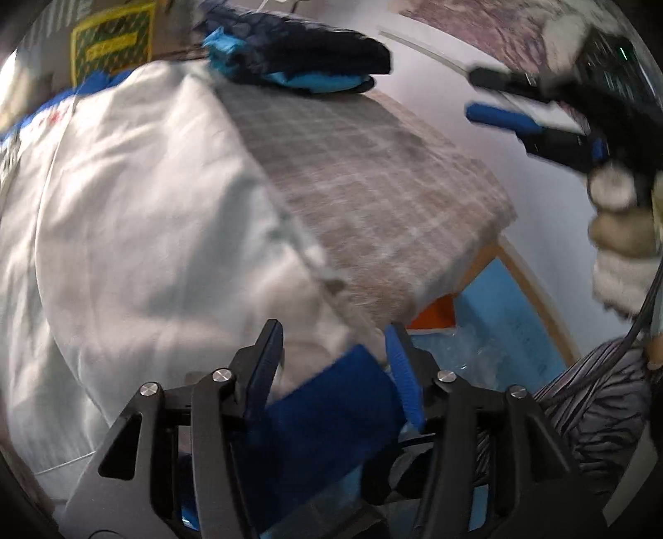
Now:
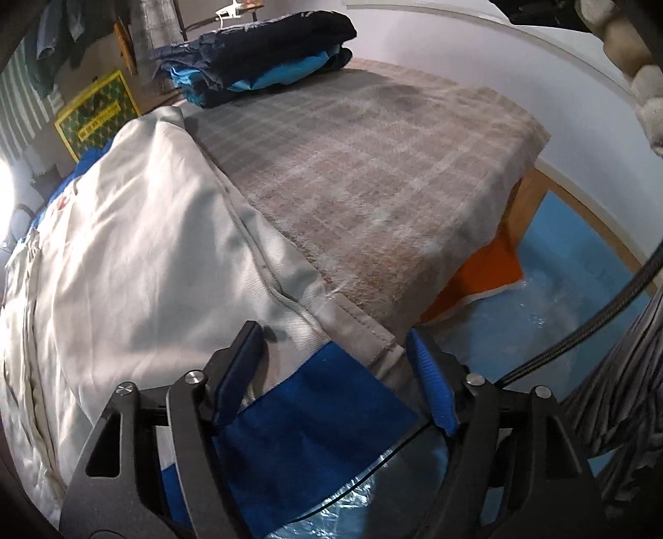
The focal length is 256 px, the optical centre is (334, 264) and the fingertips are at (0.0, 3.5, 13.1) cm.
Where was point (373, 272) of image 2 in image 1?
[378, 295]
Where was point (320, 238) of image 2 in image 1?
[340, 255]
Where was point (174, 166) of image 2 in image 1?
[210, 135]
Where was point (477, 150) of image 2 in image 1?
[461, 216]
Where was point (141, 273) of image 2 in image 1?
[164, 234]
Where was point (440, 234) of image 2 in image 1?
[427, 278]
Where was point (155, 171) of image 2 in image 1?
[180, 128]
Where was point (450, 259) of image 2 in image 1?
[426, 299]
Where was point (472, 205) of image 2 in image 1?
[452, 262]
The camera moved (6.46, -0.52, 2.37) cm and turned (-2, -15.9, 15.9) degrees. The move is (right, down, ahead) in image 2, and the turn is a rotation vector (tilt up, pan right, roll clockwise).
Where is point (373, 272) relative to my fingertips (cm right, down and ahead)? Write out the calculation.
Same point in image 1: (378, 295)
Lens distortion: small
Corrected for the turn = (378, 295) rotated by (2, 15.9, -15.9) degrees = (462, 264)
Shift in x = 462 - 373 = 89 px
Pixels from centre = 462 - 334 = 128 px
Depth = (focal length * move right - pixels from centre * move ahead) / shift = (256 * 6.46 - 128 * 2.37) / 89 = (1653.76 - 303.36) / 89 = 1350.4 / 89 = 15.2 cm
Right of the camera = (x - centre x) * depth / focal length = (373 - 334) * 15.2 / 256 = 2.3 cm
Down from the camera = (y - centre y) * depth / focal length = (272 - 264) * 15.2 / 256 = 0.5 cm
Offset = (right, down, depth) - fingertips = (2.3, 0.5, 15.2) - (0.0, 3.5, 13.1) = (2.3, -3.0, 2.1) cm
Is that point where the fingertips would close? no
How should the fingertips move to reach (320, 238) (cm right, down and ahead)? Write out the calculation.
Same point in image 1: (340, 255)
Lens distortion: small
Corrected for the turn = (340, 255) rotated by (2, 15.9, -15.9) degrees = (408, 234)
Shift in x = 408 - 320 = 88 px
Pixels from centre = 408 - 334 = 74 px
Depth = (focal length * move right - pixels from centre * move ahead) / shift = (256 * 6.46 - 74 * 2.37) / 88 = (1653.76 - 175.38) / 88 = 1478.38 / 88 = 16.8 cm
Right of the camera = (x - centre x) * depth / focal length = (320 - 334) * 16.8 / 256 = -0.9 cm
Down from the camera = (y - centre y) * depth / focal length = (238 - 264) * 16.8 / 256 = -1.7 cm
Offset = (right, down, depth) - fingertips = (-0.9, -1.7, 16.8) - (0.0, 3.5, 13.1) = (-0.9, -5.2, 3.7) cm
Is that point where the fingertips would close? no
